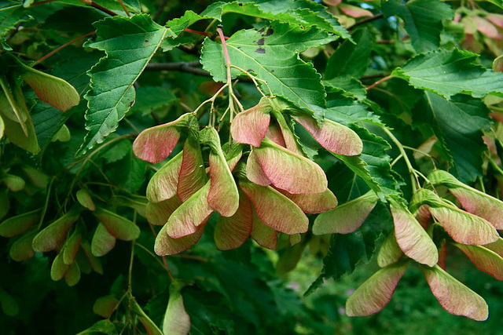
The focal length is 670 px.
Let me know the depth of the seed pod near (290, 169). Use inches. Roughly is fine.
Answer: 8 inches
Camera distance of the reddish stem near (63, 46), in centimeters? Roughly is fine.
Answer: 29 centimeters
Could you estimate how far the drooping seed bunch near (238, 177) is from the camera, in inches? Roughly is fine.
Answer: 8 inches
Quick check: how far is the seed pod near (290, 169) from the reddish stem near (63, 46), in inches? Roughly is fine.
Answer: 5 inches
